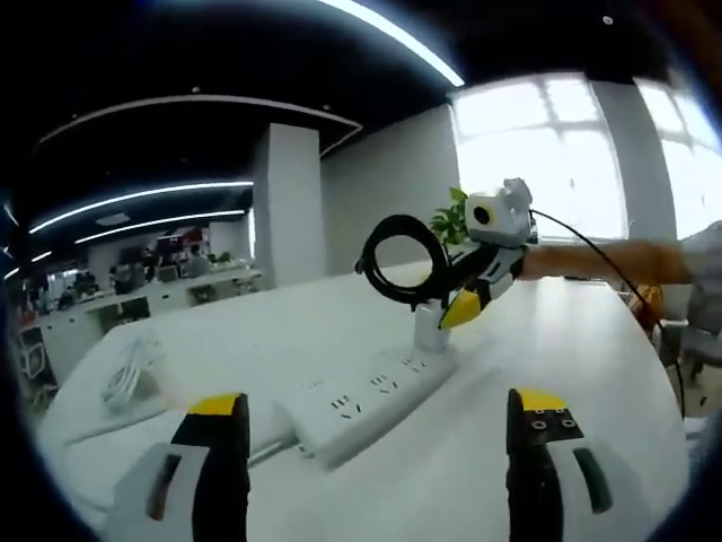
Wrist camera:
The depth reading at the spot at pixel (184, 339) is 0.40 m.
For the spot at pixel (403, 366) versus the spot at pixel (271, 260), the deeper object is the spot at pixel (271, 260).
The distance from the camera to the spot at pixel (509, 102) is 1.58 m.
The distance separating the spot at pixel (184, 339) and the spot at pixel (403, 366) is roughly 0.48 m.
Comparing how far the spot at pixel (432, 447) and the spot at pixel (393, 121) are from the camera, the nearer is the spot at pixel (432, 447).
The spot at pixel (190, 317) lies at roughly 0.58 m from the camera.
